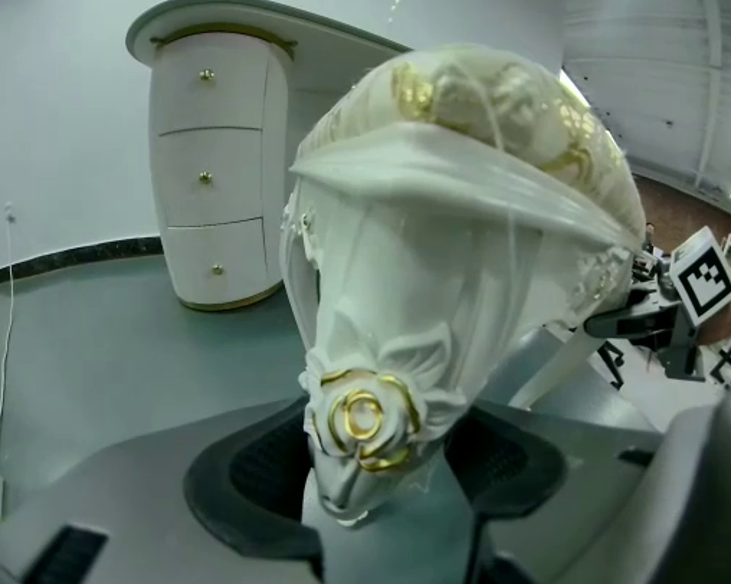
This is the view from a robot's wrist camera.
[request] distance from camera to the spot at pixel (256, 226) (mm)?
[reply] Somewhere near 521 mm.
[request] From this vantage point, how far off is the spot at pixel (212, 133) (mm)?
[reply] Looks like 344 mm.
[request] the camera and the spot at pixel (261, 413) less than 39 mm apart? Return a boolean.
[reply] false
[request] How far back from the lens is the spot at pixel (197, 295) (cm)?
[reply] It's 51.9 cm away.
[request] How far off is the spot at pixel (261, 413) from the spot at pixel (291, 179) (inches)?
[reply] ~23.5 in
